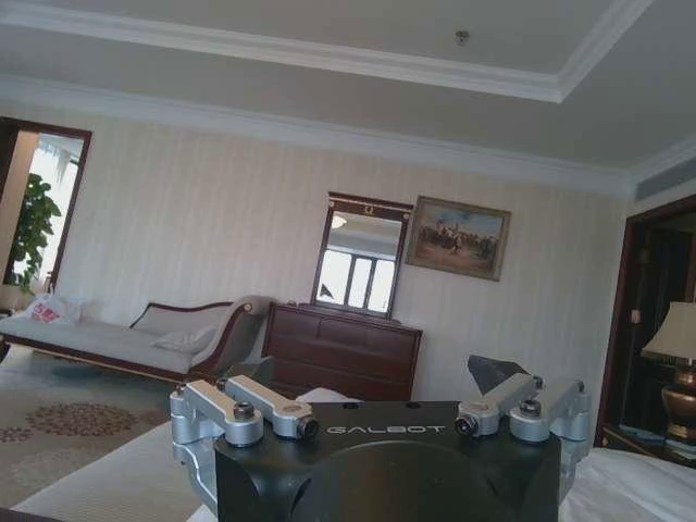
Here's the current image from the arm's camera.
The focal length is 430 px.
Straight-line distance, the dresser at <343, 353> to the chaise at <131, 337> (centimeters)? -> 162.6
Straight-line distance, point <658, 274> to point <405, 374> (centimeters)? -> 217.1
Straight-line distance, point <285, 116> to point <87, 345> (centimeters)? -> 239.5
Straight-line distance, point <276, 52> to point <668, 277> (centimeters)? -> 337.5
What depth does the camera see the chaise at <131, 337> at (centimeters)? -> 325.9
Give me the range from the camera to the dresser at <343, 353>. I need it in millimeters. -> 3182
